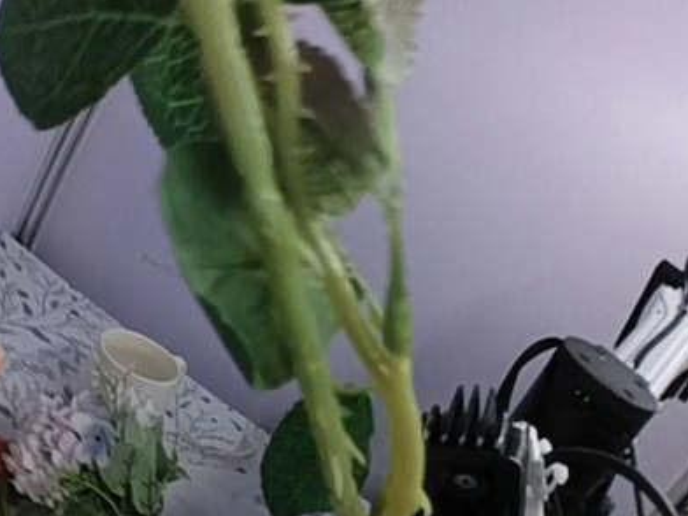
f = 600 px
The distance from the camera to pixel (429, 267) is 76.4 centimeters.
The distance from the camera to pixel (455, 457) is 16.1 centimeters.
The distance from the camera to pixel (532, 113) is 72.4 centimeters.
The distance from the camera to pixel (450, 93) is 74.3 centimeters.
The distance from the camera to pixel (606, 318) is 72.4 centimeters.
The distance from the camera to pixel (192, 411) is 69.1 centimeters.
